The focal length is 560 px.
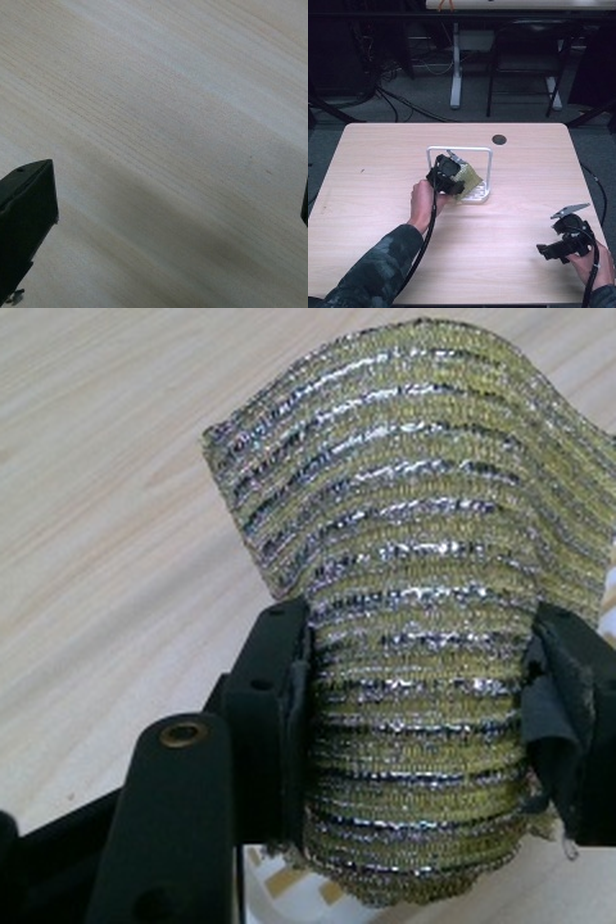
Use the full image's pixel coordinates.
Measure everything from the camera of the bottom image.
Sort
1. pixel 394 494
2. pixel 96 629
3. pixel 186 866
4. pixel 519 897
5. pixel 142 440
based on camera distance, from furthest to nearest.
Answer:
pixel 142 440
pixel 96 629
pixel 519 897
pixel 394 494
pixel 186 866

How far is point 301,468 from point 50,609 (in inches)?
5.52

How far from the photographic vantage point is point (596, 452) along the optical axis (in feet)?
0.35

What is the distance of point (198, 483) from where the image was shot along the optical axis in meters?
0.21

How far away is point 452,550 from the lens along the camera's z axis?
86mm

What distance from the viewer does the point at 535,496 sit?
0.305 ft

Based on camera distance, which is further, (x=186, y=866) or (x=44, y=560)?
(x=44, y=560)

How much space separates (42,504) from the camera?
223 millimetres

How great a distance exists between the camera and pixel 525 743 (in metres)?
0.08

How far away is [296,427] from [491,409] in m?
0.03

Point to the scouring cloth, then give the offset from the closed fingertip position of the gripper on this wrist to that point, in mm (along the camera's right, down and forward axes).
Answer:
[419, 627], offset (-5, -6, -28)

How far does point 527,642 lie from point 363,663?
2.7 cm

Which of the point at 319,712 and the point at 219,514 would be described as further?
the point at 219,514

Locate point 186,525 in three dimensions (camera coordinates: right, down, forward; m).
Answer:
(-0.043, -0.033, 0.204)

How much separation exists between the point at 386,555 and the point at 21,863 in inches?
2.44

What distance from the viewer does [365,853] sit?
8.4cm

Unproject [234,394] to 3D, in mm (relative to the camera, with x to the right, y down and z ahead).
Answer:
(-28, -87, 221)

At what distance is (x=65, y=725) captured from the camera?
18.8 cm
